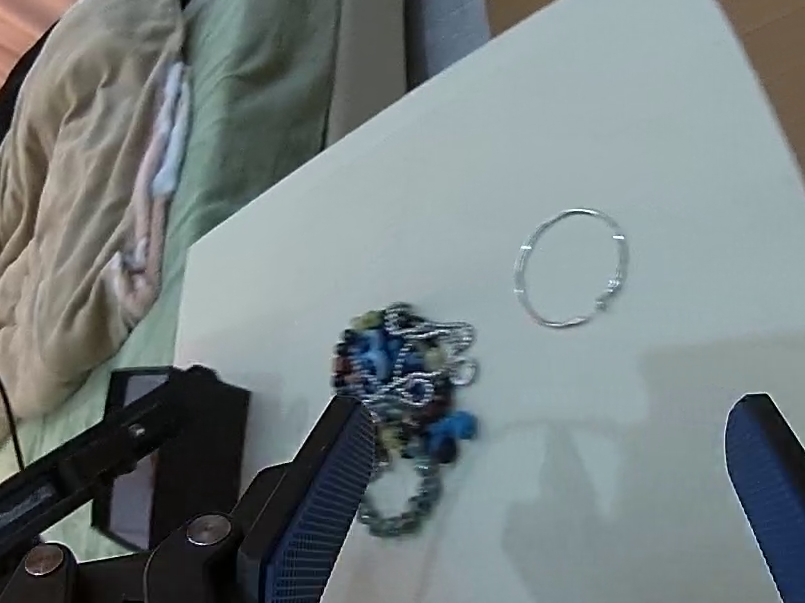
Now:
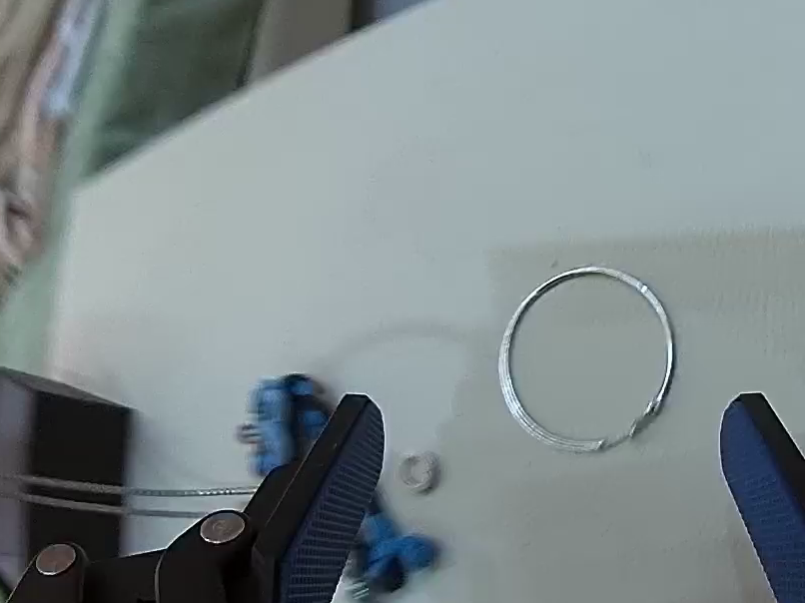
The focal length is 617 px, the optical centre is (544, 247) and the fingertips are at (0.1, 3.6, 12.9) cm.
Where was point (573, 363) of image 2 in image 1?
[565, 273]
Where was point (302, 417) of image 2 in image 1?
[387, 349]
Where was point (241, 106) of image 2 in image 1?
[319, 161]
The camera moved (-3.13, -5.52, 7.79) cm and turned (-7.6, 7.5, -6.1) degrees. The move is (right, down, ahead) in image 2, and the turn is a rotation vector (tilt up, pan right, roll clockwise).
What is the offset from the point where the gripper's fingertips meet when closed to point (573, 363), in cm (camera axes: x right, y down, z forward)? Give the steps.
Same point in image 1: (565, 273)
Lens distortion: small
Corrected for the turn = (565, 273) rotated by (7.6, -7.5, 6.1) degrees = (485, 189)
Shift in y = 189 - 363 = -174 px
Pixels from centre = 189 - 247 = -58 px
Depth = (focal length × move down - pixels from centre × move ahead) / shift = (617 × (-5.52) - (-58) × 7.79) / (-174) = (-3405.84 - (-451.82)) / (-174) = -2954.02 / (-174) = 17.0 cm
Right of the camera = (x - centre x) × depth / focal length = (573 - 544) × 17.0 / 617 = 0.8 cm
Down from the camera = (y - centre y) × depth / focal length = (363 - 247) × 17.0 / 617 = 3.2 cm
From the fingertips = (right, down, depth) - fingertips = (0.8, 3.2, 17.0) - (0.1, 3.6, 12.9) = (0.7, -0.4, 4.1) cm
Between the fingers? no
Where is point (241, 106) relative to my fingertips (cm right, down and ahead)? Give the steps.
Same point in image 1: (319, 161)
Lens distortion: too large to triangulate
Estimated depth ≈ 27.0 cm
Right of the camera ≈ -14.9 cm
Down from the camera ≈ -6.9 cm
From the fingertips = (right, down, depth) - fingertips = (-14.9, -6.9, 27.0) - (0.1, 3.6, 12.9) = (-15.0, -10.5, 14.1) cm
Between the fingers? no
